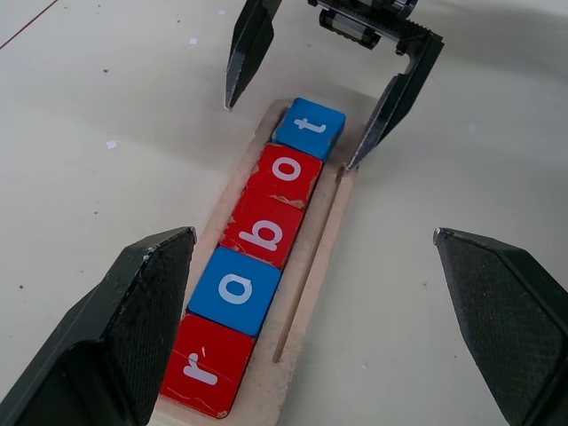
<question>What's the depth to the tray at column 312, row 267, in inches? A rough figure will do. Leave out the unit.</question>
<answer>7</answer>
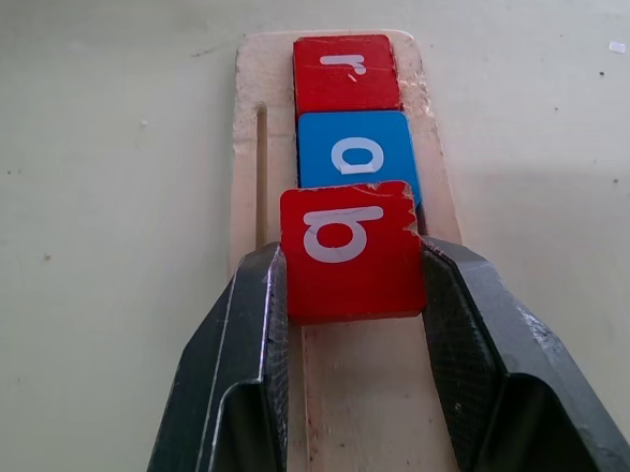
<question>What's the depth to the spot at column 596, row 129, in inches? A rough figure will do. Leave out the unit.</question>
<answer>5</answer>
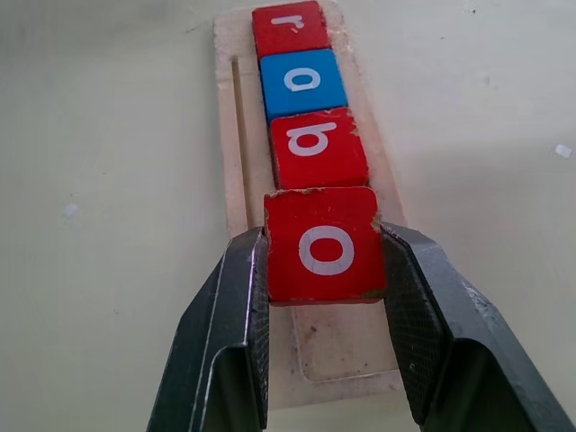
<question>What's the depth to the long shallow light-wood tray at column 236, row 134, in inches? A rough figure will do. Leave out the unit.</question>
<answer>5</answer>
